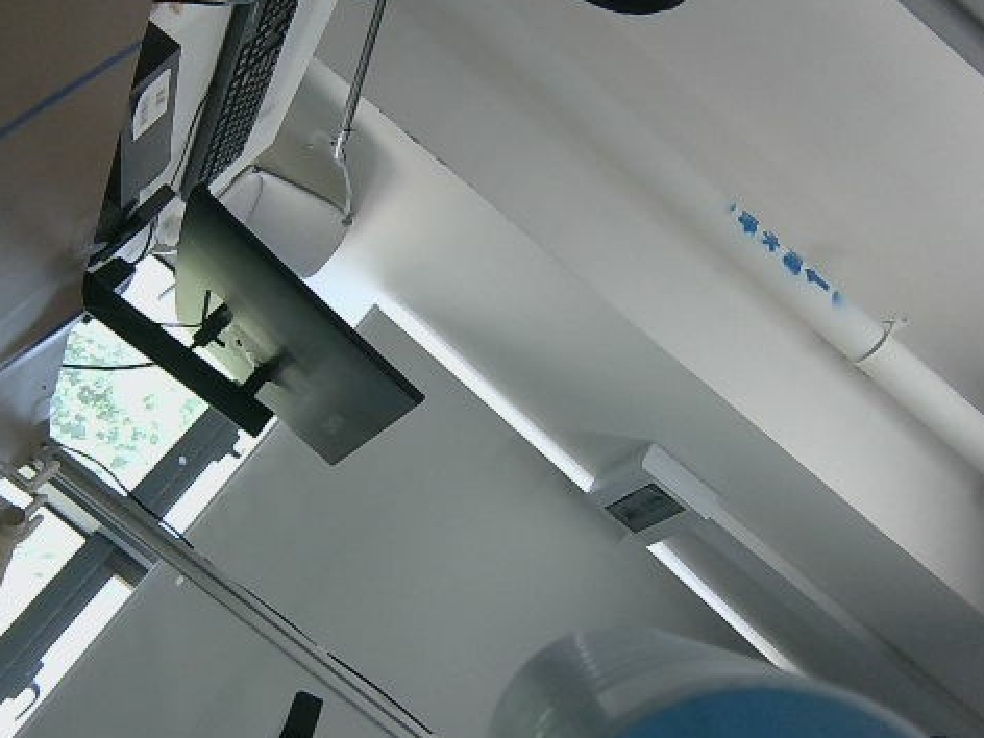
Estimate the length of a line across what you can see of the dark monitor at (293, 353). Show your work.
True span ≈ 31.0 cm
Edge pixels: (180, 244), (376, 432)
Apparent span = √((376 - 180)² + (432 - 244)²) = 272 px
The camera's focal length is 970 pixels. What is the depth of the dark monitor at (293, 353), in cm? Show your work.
Distance from the camera = focal length · true span / apparent span = 970 · 31.0 / 272 = 110.6 cm
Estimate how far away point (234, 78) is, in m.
1.242
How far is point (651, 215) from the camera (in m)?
2.504
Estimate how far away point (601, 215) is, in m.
2.452
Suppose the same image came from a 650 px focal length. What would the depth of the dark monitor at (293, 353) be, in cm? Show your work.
Distance from the camera = focal length · true span / apparent span = 650 · 31.0 / 272 = 74.1 cm
